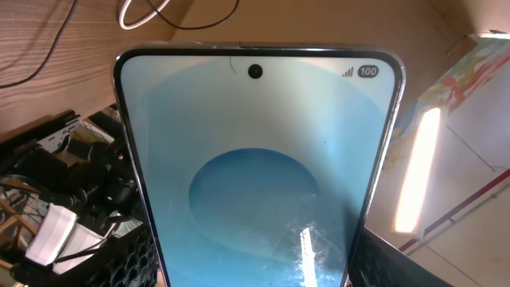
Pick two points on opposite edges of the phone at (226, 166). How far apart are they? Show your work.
Physical size ≈ 7.3 cm
Edges: (134, 166), (381, 166)
Size in the image = 381 − 134 = 247 px
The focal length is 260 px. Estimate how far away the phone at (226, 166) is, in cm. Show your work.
Distance = focal length × physical size ÷ size in the image = 260 × 7.3 ÷ 247 = 7.7 cm
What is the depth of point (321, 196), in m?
0.08
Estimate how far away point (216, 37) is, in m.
0.83
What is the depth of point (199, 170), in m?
0.08
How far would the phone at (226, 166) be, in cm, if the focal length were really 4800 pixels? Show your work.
Distance = focal length × physical size ÷ size in the image = 4800 × 7.3 ÷ 247 = 141.9 cm
